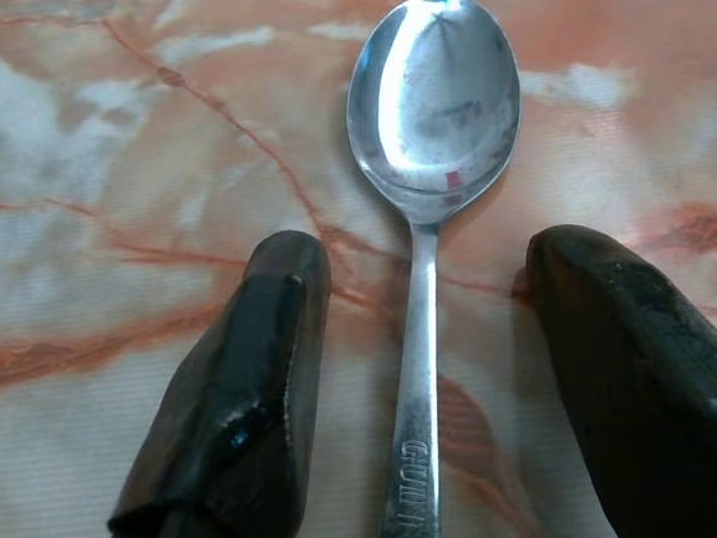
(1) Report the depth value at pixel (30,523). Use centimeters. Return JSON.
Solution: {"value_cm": 8.9}
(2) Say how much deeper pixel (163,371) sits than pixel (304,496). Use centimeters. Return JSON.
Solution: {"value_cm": 3.3}
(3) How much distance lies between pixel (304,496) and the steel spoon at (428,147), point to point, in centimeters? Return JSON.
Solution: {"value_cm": 8.1}
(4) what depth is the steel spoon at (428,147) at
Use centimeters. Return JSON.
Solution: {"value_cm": 11.8}
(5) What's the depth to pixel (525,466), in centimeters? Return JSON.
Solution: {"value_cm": 8.5}
